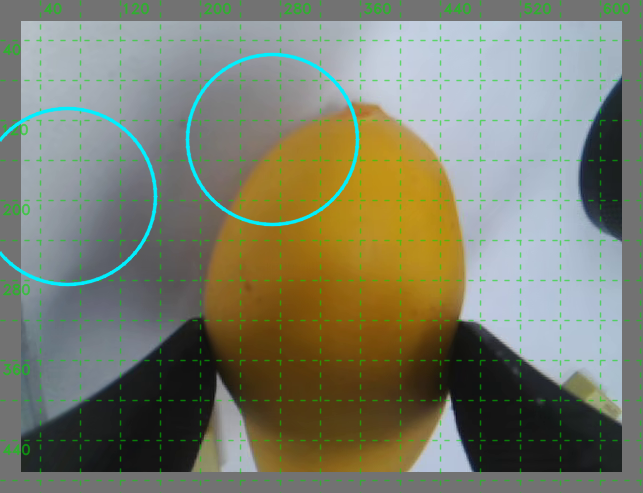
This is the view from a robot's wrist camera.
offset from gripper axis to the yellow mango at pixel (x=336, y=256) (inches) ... right by 0.0, up by 1.4
